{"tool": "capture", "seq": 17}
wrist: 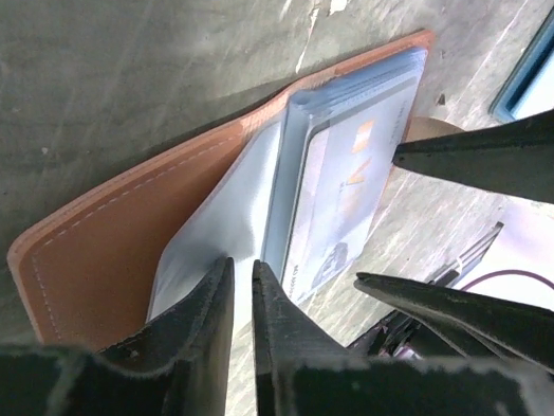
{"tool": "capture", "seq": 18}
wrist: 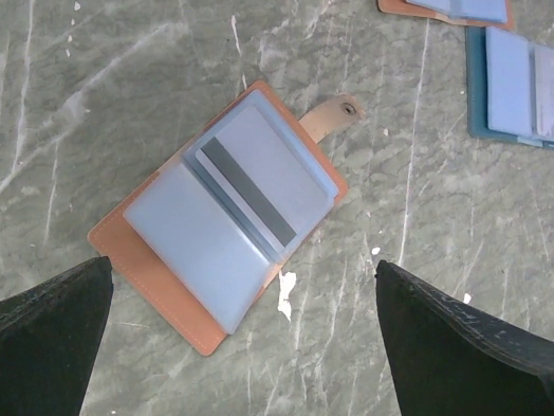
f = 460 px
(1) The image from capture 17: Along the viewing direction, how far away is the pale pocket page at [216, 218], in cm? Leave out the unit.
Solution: 12.8
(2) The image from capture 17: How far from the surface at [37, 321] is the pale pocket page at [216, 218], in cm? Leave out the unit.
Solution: 5.2
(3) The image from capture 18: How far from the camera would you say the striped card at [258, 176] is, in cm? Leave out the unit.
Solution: 30.0
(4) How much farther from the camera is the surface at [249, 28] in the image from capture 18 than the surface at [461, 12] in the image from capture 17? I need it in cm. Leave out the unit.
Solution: 13.7
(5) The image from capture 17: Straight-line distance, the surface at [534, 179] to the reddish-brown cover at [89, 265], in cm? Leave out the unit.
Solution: 15.1
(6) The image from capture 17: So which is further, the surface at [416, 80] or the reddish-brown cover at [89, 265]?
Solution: surface at [416, 80]
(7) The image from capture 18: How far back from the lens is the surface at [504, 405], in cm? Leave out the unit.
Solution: 7.2
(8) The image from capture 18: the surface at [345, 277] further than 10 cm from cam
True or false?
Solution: True
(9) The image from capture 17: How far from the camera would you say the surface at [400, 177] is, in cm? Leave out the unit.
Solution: 24.0
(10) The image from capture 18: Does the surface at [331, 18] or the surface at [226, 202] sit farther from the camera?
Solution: surface at [331, 18]
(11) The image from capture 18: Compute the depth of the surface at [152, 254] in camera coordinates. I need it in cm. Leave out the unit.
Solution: 26.3
